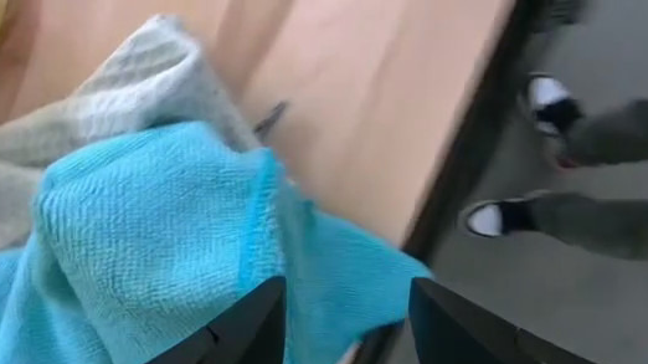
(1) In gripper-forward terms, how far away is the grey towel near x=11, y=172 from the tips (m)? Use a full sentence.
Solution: The forward distance from the fingertips along the gripper's pointing direction to the grey towel near x=11, y=172 is 0.058 m.
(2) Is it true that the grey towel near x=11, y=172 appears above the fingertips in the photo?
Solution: Yes.
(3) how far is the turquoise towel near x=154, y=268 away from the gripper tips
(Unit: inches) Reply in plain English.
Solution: Straight-line range from the fingertips to the turquoise towel near x=154, y=268: 2.4 in.
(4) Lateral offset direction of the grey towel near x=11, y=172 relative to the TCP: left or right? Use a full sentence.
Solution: To reach the grey towel near x=11, y=172, the hand has to go left.
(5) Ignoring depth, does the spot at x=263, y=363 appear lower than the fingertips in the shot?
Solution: Yes.
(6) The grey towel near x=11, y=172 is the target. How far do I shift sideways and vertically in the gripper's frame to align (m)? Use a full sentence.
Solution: To center the grey towel near x=11, y=172 on the tool axis, the gripper moves 0.132 m left and 0.022 m up.
